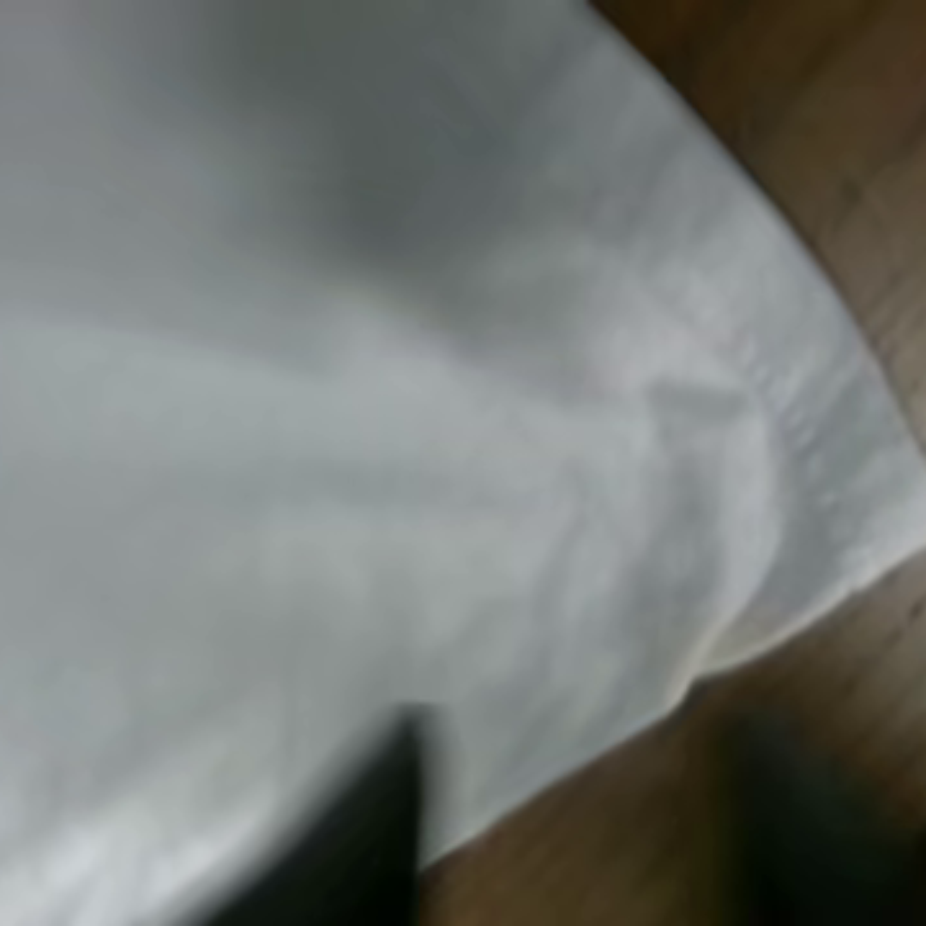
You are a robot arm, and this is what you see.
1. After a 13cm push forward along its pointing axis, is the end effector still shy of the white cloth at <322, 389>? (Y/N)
N
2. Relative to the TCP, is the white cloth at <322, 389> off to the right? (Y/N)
N
